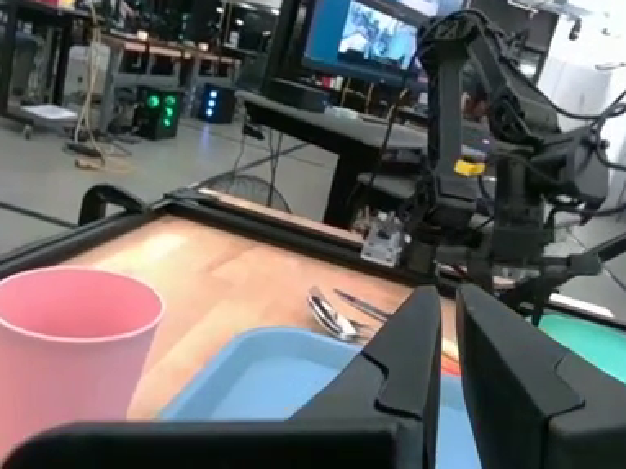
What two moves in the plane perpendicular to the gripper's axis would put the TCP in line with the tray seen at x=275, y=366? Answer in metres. Go 0.115 m left and 0.233 m down.
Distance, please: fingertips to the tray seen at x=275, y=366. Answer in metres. I'd put it at 0.393 m.
